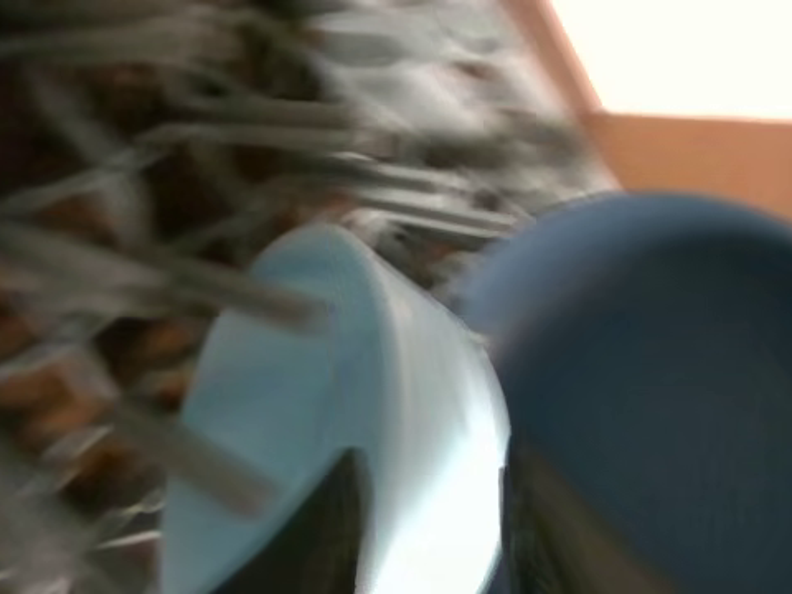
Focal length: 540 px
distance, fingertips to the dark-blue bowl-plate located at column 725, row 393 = 15.0 centimeters
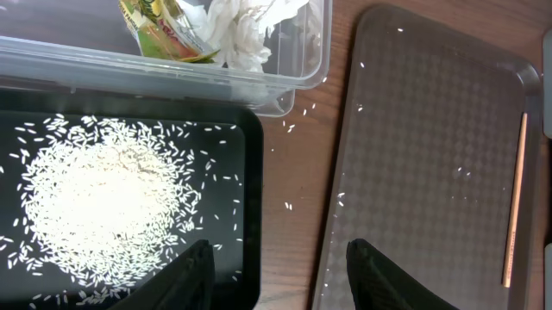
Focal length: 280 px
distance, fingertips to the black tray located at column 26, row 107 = 26.4 centimeters
